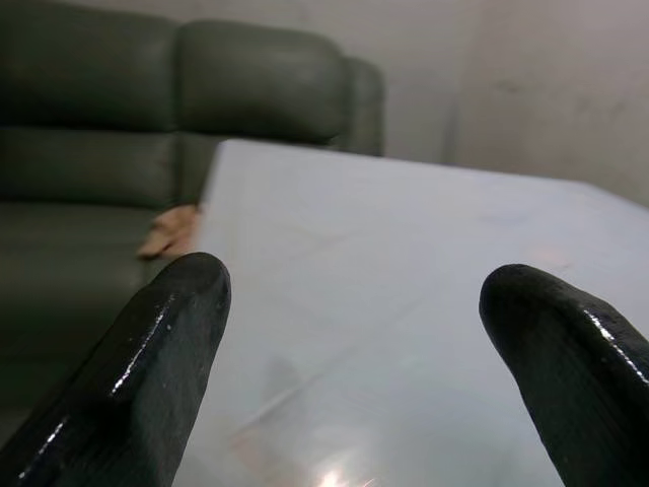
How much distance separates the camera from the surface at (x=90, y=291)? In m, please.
That's 0.845 metres.

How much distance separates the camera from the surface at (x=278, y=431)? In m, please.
That's 0.211 metres.

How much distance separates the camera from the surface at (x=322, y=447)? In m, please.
That's 0.207 metres.

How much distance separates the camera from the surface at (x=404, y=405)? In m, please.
That's 0.240 metres.

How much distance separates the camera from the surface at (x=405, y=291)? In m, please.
That's 0.364 metres.

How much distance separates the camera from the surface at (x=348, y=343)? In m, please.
That's 0.285 metres.

